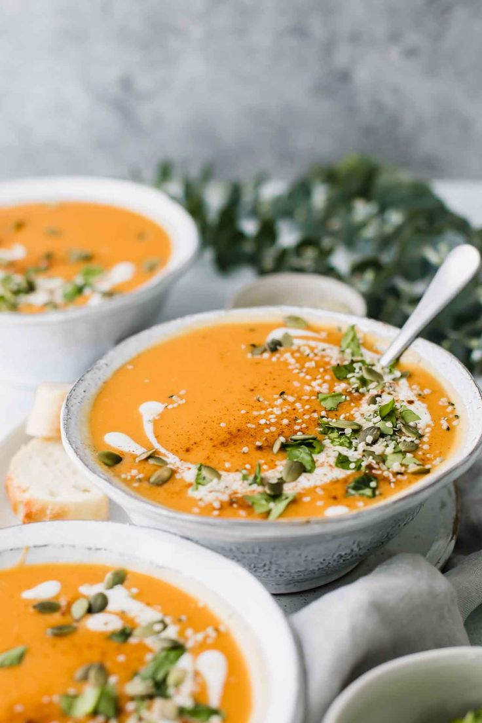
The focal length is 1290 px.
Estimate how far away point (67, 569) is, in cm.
49.9
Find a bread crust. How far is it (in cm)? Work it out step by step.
Pixel: (57, 501)
Endpoints: (9, 466), (106, 519)
Apparent size = sqrt((106 - 9)^2 + (519 - 466)^2) = 111 px
Real size ≈ 4.9 cm
Depth = focal length * real size / apparent size = 1290 * 4.9 / 111 = 56.9 cm
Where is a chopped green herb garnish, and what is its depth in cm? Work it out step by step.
Pixel: (270, 503)
Endpoints: (245, 500), (292, 501)
Apparent size = sqrt((292 - 245)^2 + (501 - 500)^2) = 47 px
Real size ≈ 1.8 cm
Depth = focal length * real size / apparent size = 1290 * 1.8 / 47 = 49.4 cm
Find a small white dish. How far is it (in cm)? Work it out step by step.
Pixel: (300, 293)
Endpoints: (238, 291), (364, 299)
Apparent size = sqrt((364 - 238)^2 + (299 - 291)^2) = 126 px
Real size ≈ 7.0 cm
Depth = focal length * real size / apparent size = 1290 * 7.0 / 126 = 71.7 cm
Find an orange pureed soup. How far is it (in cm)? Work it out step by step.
Pixel: (269, 421)
Endpoints: (90, 421), (456, 424)
Apparent size = sqrt((456 - 90)^2 + (424 - 421)^2) = 366 px
Real size ≈ 15.6 cm
Depth = focal length * real size / apparent size = 1290 * 15.6 / 366 = 55.0 cm
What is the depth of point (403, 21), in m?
0.94
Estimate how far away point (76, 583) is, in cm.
49.3
